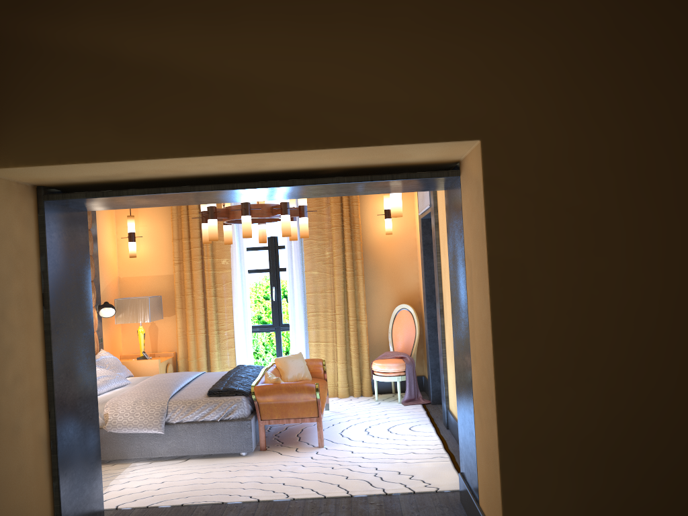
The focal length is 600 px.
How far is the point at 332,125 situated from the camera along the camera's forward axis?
2.92m

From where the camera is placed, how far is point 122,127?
2.93 meters

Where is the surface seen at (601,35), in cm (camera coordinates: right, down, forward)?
(126, -115, 291)

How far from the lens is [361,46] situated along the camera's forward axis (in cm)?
292

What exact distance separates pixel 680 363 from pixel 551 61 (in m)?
1.60

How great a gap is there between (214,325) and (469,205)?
4964 millimetres

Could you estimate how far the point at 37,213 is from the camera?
3.49m

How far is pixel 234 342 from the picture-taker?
760cm

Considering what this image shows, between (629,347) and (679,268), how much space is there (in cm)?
45

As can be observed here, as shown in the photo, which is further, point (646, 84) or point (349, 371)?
point (349, 371)

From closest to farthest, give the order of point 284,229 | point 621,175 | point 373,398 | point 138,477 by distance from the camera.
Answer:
point 621,175 → point 138,477 → point 284,229 → point 373,398

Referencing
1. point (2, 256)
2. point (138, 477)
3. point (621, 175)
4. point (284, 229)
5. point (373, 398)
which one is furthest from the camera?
point (373, 398)

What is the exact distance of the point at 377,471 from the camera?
4.70m

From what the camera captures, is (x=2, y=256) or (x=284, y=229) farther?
(x=284, y=229)

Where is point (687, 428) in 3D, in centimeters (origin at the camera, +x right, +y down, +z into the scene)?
(167, 77, 290)

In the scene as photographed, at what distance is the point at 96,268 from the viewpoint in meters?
6.97

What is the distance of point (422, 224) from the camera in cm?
691

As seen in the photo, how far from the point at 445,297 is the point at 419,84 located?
3.04 m

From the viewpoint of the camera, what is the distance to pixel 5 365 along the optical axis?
3.09 metres

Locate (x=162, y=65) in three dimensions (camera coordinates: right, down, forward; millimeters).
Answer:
(-891, -1009, 2933)

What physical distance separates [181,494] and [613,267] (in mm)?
3397

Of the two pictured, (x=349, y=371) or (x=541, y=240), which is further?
(x=349, y=371)

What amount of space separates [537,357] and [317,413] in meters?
2.91
